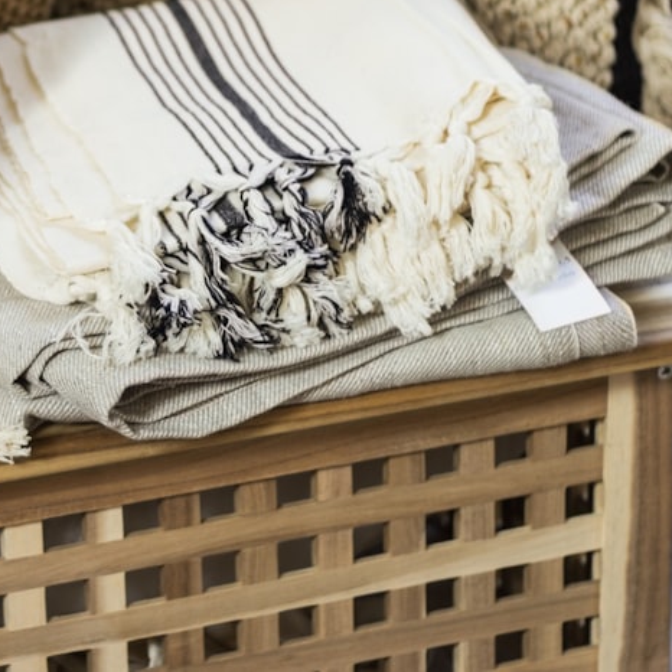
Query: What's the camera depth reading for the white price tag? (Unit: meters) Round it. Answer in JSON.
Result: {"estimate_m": 1.4}
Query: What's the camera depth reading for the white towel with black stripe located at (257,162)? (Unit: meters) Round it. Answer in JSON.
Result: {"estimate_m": 1.4}
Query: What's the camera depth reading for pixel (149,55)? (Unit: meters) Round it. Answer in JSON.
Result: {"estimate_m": 1.5}
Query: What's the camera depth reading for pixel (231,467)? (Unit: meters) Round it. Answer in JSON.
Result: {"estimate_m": 1.4}
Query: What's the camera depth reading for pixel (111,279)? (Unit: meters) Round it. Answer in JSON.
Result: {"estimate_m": 1.3}
